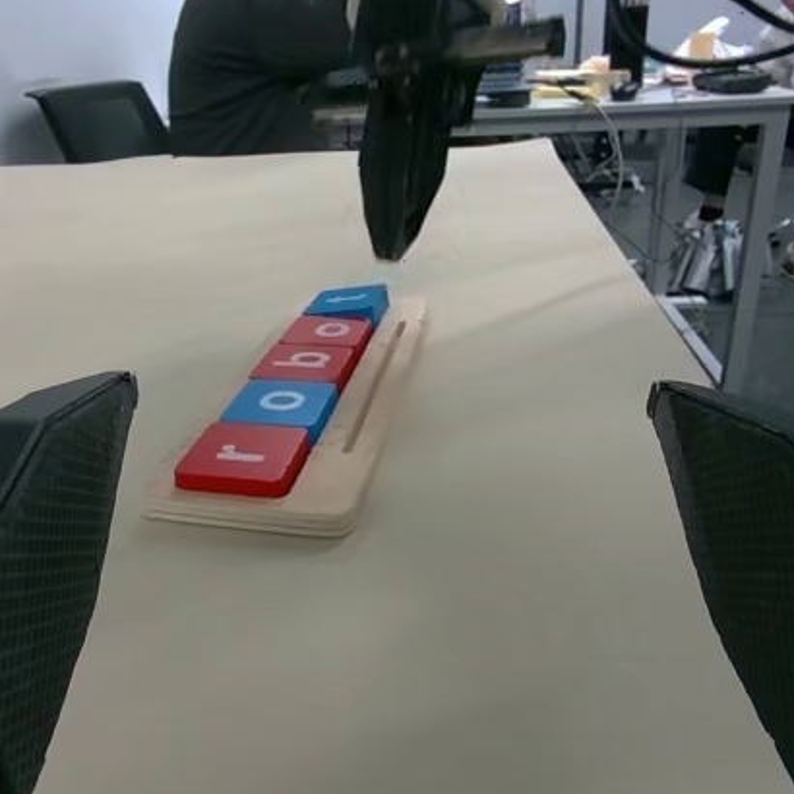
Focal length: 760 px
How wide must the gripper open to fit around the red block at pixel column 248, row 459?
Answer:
~3.2 cm
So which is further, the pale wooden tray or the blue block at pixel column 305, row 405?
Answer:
the blue block
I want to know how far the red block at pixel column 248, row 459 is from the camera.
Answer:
~19.7 cm
